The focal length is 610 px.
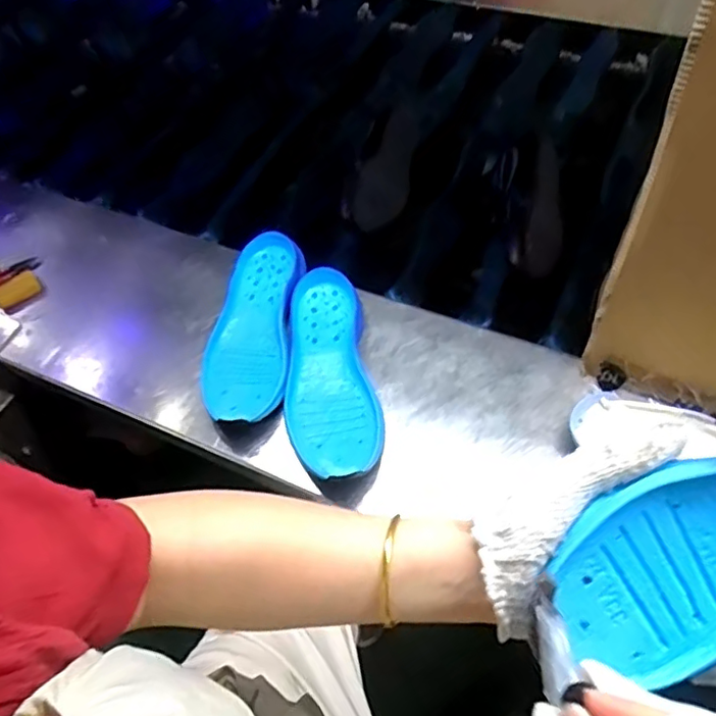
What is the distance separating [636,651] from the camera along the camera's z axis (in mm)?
301

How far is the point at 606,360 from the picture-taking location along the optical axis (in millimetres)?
580

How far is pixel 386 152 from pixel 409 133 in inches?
2.81

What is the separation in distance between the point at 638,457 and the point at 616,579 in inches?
2.47

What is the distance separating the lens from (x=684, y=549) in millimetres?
303

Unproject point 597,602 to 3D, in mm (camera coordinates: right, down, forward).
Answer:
(120, 123, 305)

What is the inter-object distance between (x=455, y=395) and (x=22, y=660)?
1.496 feet

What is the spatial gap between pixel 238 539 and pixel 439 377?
13.28 inches

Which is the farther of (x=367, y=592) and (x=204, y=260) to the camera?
(x=204, y=260)

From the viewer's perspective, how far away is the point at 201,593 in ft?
1.080

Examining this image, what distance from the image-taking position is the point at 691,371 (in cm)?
54.8

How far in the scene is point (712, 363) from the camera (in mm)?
536

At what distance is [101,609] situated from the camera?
0.271m

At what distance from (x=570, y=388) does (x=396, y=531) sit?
0.335 m

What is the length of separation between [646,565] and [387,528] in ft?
0.438

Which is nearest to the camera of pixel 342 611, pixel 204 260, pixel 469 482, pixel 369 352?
pixel 342 611

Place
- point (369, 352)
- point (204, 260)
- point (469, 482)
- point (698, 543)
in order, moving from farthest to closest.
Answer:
point (204, 260), point (369, 352), point (469, 482), point (698, 543)

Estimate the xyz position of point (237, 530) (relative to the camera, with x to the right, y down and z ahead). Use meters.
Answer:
(-0.065, 0.093, 0.327)

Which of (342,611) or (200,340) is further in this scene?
(200,340)

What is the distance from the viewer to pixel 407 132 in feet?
2.650

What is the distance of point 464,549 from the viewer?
0.321m

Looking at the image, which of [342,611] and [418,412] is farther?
[418,412]

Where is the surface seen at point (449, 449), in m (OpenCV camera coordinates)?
(0.088, 0.088, 0.583)
